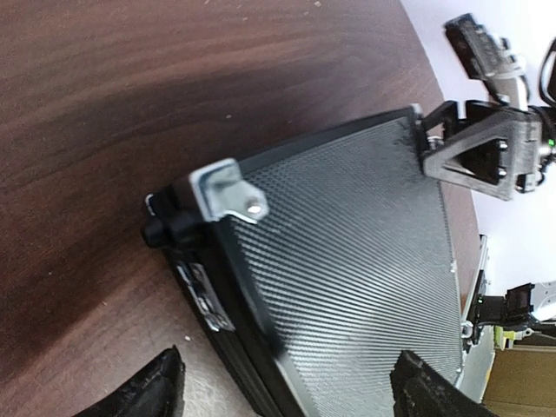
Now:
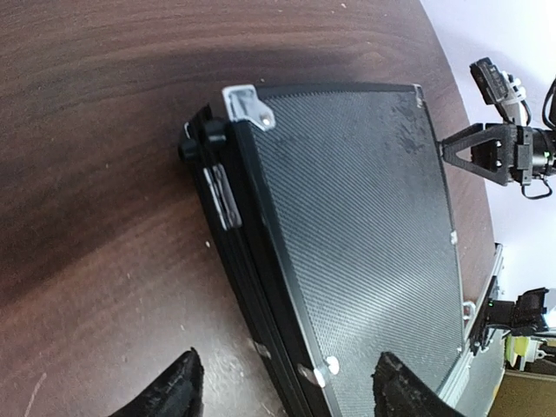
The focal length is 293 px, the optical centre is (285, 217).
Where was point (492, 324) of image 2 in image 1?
[483, 322]
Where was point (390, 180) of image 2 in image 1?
[393, 238]
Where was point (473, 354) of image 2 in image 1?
[466, 351]
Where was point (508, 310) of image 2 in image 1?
[498, 307]
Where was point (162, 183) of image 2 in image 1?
[120, 281]
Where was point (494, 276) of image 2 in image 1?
[481, 270]
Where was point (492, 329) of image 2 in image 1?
[483, 326]
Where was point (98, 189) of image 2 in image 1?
[47, 304]
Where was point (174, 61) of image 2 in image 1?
[112, 111]
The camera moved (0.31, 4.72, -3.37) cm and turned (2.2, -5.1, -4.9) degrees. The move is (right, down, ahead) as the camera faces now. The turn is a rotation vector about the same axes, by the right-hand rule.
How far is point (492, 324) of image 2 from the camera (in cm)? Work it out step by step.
In image 1: (483, 322)
Lens distortion: too large to triangulate
Depth by eye ≈ 47.0 cm
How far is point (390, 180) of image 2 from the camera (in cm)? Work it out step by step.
In image 1: (393, 238)
Lens distortion: too large to triangulate
Depth by eye ≈ 18.1 cm
